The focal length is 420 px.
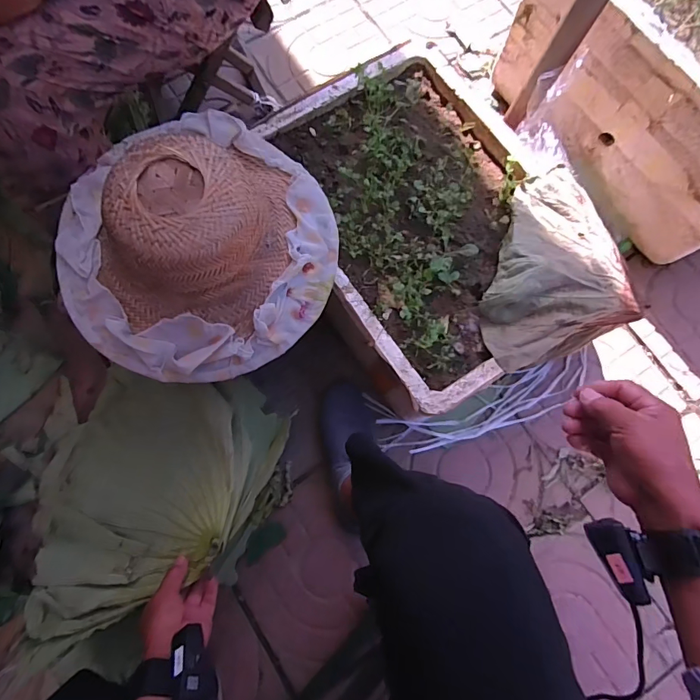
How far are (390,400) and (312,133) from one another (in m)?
0.494

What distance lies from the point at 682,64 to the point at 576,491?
743mm

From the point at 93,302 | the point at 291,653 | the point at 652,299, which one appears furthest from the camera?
the point at 652,299

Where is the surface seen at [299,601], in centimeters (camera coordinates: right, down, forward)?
(-9.3, 44.9, 73.7)

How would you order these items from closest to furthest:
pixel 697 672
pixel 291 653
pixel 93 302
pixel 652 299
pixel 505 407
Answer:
pixel 697 672 < pixel 93 302 < pixel 291 653 < pixel 505 407 < pixel 652 299

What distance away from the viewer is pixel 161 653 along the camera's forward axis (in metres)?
0.463

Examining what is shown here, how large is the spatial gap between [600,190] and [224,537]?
39.09 inches

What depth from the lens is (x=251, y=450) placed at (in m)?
0.647

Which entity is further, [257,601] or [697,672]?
[257,601]

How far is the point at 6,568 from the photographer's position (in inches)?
28.12

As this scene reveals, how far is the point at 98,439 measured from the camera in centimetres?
76.0

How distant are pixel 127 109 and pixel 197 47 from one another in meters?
0.300

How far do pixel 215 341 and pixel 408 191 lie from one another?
1.393ft

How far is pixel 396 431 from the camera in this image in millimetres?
806

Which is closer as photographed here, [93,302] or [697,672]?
[697,672]

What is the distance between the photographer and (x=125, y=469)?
29.28 inches

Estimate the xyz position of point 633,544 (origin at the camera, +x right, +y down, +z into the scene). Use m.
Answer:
(0.258, 0.180, 0.402)

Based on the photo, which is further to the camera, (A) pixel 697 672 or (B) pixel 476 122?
(B) pixel 476 122

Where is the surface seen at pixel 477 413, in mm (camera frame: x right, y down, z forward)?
(243, 126, 833)

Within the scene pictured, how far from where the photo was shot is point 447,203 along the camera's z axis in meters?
0.701

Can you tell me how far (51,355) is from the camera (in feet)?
2.633

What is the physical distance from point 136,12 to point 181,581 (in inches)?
28.72

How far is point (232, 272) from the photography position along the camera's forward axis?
47.7 cm
